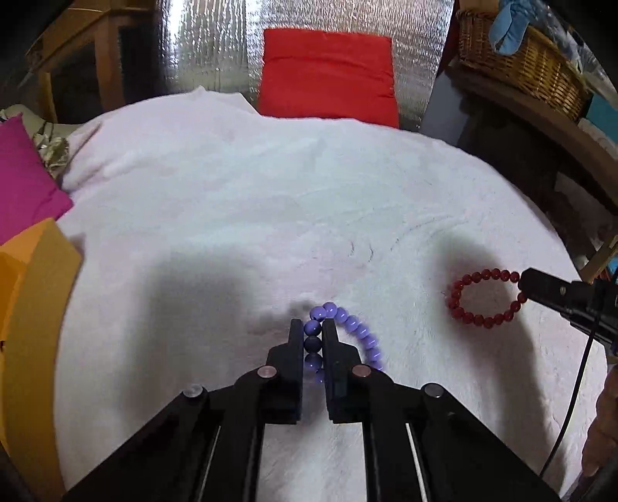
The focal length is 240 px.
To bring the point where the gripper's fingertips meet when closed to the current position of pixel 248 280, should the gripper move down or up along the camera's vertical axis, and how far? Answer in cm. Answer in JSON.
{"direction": "up", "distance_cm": 2.3}

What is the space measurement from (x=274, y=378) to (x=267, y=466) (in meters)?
0.078

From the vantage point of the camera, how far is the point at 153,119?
1.047 ft

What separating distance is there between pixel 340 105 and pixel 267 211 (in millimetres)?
487

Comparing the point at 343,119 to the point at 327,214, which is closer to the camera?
the point at 327,214

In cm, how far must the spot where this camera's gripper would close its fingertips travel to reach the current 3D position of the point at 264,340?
3.5

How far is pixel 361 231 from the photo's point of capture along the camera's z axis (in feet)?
0.693

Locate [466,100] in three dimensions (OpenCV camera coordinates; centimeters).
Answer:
(65.3, -67.9, 63.5)

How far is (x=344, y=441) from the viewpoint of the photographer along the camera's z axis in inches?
4.27

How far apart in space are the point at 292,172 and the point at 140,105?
0.435 metres

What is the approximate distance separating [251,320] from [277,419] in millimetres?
92

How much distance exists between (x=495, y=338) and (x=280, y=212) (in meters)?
0.231

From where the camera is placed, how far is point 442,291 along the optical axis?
177mm

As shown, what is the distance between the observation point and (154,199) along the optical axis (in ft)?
0.776

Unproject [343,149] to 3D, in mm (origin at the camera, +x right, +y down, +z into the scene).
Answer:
(54, -180, 335)

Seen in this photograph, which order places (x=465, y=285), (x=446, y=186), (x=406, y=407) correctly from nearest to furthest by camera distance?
(x=406, y=407), (x=465, y=285), (x=446, y=186)

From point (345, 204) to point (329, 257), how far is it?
3.00 inches

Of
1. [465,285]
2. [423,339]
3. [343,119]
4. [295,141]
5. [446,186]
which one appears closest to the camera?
[423,339]

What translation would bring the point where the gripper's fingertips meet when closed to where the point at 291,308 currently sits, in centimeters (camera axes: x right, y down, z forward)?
(-1.1, -0.5, 3.1)

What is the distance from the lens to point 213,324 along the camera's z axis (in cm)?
15.0

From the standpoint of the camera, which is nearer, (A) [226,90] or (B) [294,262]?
(B) [294,262]

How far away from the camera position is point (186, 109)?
1.107 feet

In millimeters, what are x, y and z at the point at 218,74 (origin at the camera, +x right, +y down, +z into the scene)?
(-315, -665, 584)

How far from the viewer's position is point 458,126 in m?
0.746

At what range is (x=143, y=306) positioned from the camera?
0.494 feet

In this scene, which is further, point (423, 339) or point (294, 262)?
point (294, 262)

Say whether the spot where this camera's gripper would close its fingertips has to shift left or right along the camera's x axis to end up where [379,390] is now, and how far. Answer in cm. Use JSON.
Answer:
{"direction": "right", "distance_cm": 2.4}
